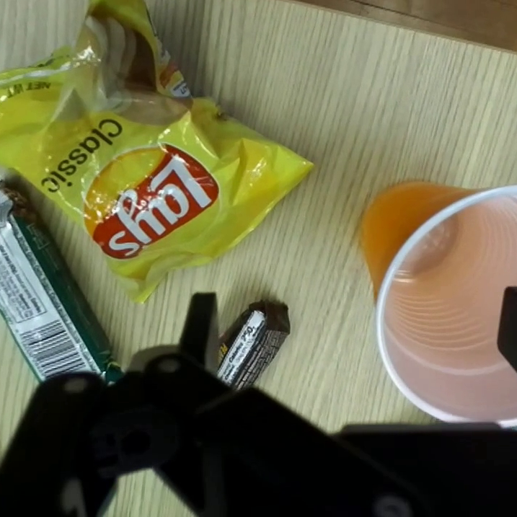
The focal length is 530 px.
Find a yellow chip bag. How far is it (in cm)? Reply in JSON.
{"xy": [158, 171], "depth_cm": 22.4}
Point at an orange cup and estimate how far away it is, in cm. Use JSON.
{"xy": [459, 244], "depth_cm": 28.9}
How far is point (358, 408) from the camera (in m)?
0.328
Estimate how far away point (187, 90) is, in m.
0.251
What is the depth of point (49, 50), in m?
0.265
